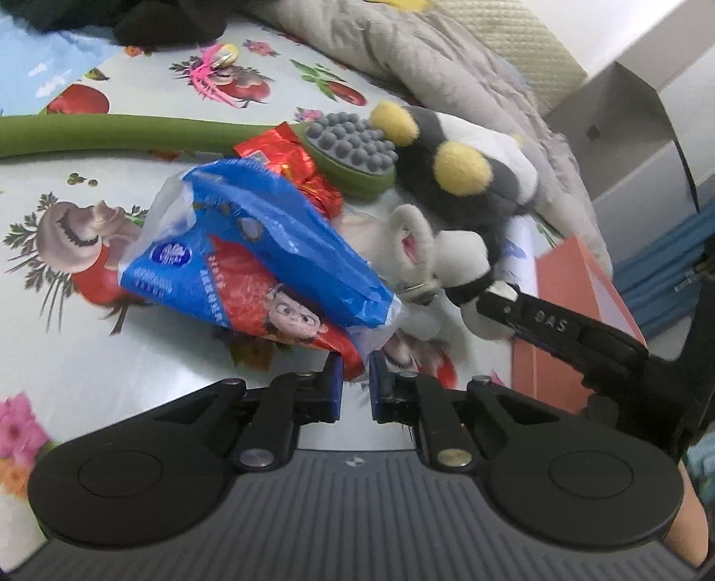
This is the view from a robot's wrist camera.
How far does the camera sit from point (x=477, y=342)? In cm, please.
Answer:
33.6 cm
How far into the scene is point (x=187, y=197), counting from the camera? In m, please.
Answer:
0.143 m
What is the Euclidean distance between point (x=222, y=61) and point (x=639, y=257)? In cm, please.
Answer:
271.1 cm
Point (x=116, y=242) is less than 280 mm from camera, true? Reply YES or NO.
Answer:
YES
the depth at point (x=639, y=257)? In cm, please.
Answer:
181.6 cm
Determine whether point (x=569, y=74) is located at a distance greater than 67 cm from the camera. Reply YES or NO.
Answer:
YES
